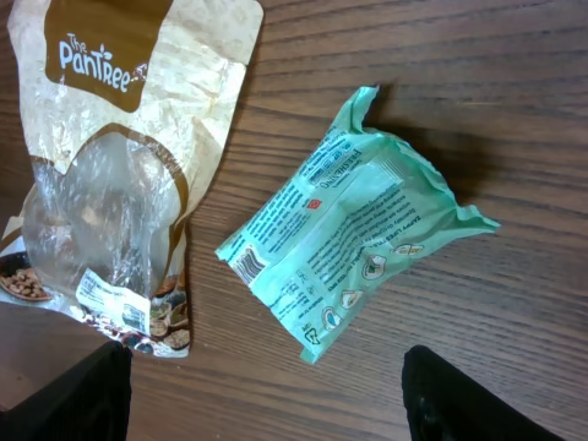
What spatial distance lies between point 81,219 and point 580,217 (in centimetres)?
24.6

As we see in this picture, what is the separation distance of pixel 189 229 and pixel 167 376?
0.433 feet

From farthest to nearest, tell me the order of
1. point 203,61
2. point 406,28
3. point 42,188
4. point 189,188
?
point 42,188 > point 189,188 > point 203,61 > point 406,28

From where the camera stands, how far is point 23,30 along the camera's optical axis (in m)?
0.206

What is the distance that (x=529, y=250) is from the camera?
0.543 ft

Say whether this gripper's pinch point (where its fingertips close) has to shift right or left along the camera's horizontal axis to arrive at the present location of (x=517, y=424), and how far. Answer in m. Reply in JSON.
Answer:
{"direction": "right", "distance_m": 0.038}

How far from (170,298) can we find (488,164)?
18.5 cm

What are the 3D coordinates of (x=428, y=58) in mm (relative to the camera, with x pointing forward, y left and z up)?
(157, -53, 64)

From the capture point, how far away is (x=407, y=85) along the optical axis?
0.163 metres

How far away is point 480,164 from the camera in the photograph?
0.162 m

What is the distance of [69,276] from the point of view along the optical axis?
0.792 ft

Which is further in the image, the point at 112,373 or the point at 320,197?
the point at 320,197

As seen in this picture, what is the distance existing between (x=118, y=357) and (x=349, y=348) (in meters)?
0.155

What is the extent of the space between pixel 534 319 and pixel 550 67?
10.2 centimetres

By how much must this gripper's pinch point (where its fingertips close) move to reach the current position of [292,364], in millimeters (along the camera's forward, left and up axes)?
(146, -3, -53)

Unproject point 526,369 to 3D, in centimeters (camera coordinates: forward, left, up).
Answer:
(18.3, -10.4, -6.7)

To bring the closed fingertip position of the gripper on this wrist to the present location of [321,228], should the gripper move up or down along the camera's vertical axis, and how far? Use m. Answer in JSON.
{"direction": "up", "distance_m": 0.031}

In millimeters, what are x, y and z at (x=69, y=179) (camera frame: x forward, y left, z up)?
(223, 130, 24)

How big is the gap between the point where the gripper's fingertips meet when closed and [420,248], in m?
0.080

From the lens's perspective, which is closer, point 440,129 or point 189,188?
point 440,129

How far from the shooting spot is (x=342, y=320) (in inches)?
7.12

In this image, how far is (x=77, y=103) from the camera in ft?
0.684

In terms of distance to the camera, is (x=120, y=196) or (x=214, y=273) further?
(x=214, y=273)

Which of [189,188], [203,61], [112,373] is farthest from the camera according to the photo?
[189,188]

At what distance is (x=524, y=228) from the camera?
164mm

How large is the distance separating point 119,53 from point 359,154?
0.127 metres

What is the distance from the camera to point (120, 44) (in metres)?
0.184
